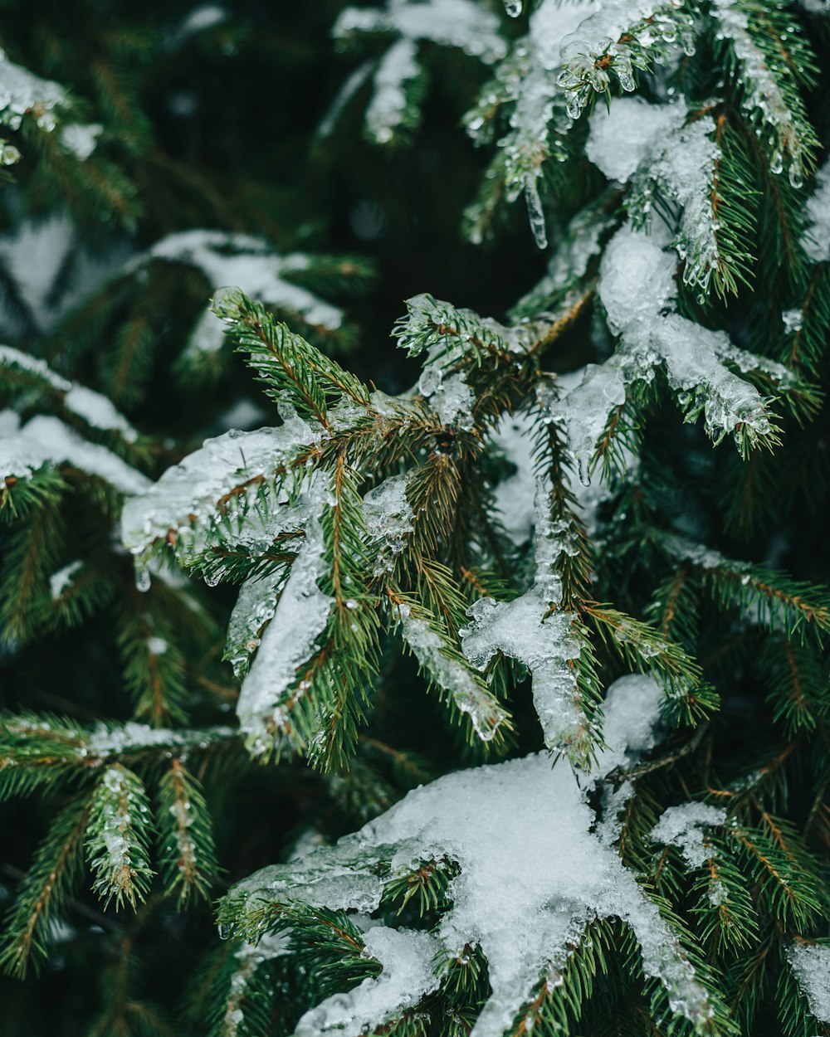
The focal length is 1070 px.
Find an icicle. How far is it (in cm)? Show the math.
Location: (535, 212)
Edge pixels: (528, 177), (543, 248)
Apparent span = √((543 - 528)² + (248 - 177)²) = 73 px
Real span ≈ 3.1 cm
Distance = focal length × real span / apparent span = 1070 × 3.1 / 73 = 45.4 cm
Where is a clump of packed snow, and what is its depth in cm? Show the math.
Location: (289, 640)
Edge pixels: (256, 754), (326, 480)
Apparent span = √((326 - 256)² + (754 - 480)²) = 283 px
Real span ≈ 8.8 cm
Distance = focal length × real span / apparent span = 1070 × 8.8 / 283 = 33.3 cm
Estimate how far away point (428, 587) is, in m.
0.379
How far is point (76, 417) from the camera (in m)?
0.554
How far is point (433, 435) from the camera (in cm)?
40.0
